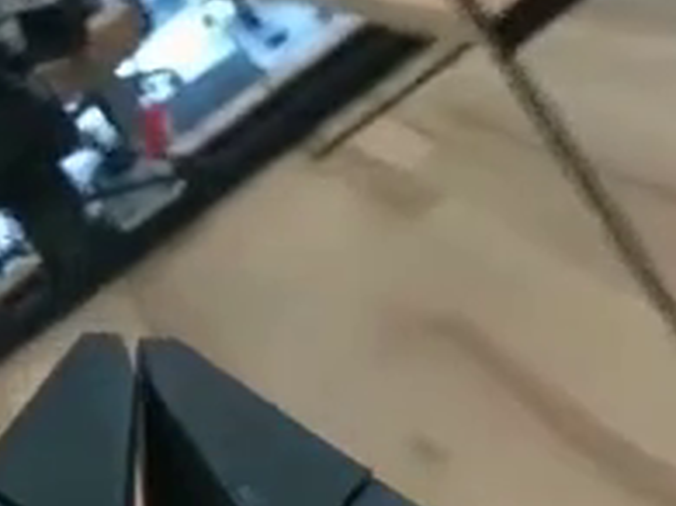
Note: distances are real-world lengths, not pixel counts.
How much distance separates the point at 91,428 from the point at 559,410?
1.163 ft

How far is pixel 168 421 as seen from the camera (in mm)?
89

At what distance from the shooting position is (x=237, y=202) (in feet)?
2.47

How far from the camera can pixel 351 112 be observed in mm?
769

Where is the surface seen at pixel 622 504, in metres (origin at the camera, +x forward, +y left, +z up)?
(0.374, -0.081, -0.075)

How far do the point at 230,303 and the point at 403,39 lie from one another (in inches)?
10.28

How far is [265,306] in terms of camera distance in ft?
1.99

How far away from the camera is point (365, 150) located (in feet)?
2.31

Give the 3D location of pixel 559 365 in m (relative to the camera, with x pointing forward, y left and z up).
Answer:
(0.444, -0.076, -0.040)

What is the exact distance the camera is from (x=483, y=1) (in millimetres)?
323

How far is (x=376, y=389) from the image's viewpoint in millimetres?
491

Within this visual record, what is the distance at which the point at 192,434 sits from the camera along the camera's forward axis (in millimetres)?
86

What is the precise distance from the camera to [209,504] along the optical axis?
0.08 m

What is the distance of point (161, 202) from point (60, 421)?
0.69 metres

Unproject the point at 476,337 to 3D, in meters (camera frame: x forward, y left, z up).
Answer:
(0.485, -0.052, -0.034)

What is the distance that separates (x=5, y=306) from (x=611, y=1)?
1.403ft
